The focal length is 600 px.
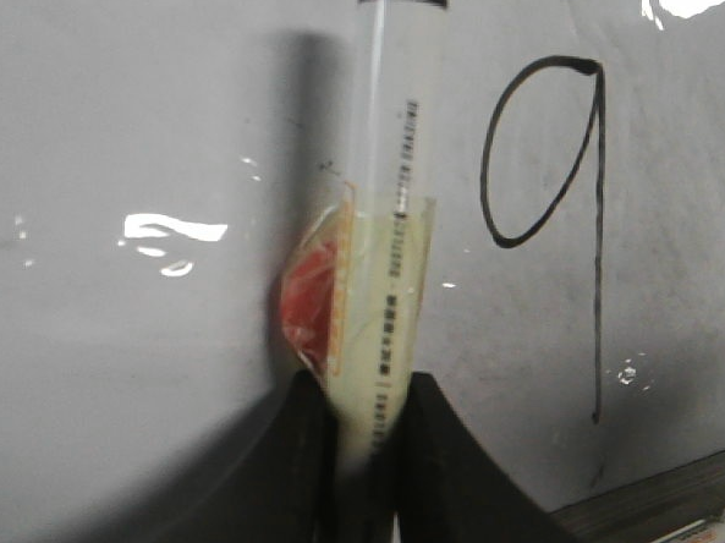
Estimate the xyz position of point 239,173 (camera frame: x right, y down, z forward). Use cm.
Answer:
(-2.4, -1.9, 11.8)

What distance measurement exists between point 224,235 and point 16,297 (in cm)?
3.7

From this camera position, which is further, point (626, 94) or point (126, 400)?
point (626, 94)

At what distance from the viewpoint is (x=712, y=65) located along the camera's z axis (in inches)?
7.59

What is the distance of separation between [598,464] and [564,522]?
22 mm

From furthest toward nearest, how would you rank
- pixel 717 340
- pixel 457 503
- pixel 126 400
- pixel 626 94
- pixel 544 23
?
pixel 717 340, pixel 626 94, pixel 544 23, pixel 126 400, pixel 457 503

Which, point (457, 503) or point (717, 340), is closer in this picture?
point (457, 503)

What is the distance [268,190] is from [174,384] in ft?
0.139

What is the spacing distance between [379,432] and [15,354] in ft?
0.209

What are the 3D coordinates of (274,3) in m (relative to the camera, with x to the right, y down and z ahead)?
(-0.017, -0.052, 0.116)

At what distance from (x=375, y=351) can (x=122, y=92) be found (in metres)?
0.063

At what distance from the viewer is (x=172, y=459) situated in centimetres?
12.1

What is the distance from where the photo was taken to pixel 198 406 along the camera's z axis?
0.402 feet

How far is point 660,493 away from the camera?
0.211 m

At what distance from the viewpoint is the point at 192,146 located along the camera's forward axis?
0.113 m

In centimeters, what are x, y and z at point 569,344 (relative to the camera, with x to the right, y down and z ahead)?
(6.1, 2.1, 17.8)

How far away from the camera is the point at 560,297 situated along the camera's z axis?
0.568ft

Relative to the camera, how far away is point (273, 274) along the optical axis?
125mm

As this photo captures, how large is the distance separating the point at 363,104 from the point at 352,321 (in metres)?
0.033

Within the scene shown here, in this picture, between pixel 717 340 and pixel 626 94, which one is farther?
pixel 717 340

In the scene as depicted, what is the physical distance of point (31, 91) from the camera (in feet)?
0.324

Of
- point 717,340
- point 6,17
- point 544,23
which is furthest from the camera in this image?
point 717,340

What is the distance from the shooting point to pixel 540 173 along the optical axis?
0.161 metres
